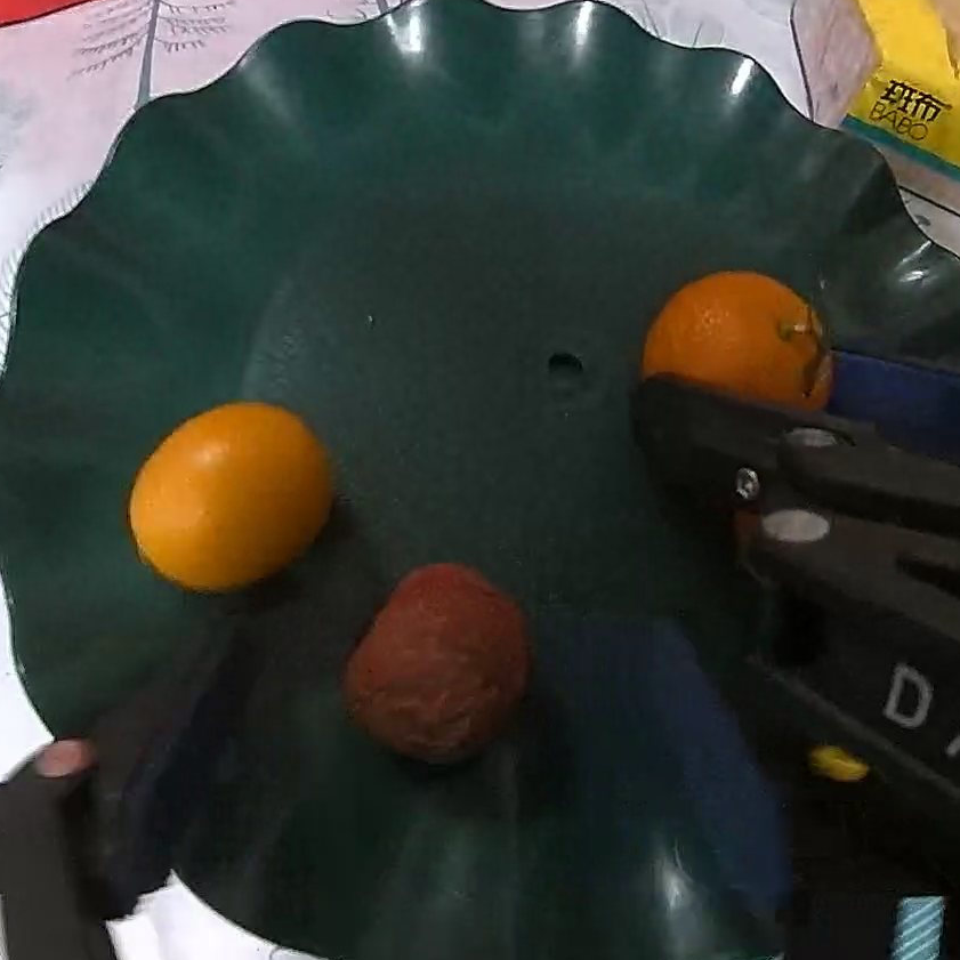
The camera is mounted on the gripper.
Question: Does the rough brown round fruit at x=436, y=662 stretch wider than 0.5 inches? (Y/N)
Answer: Y

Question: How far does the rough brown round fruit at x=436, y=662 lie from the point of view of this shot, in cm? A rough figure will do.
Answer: 10

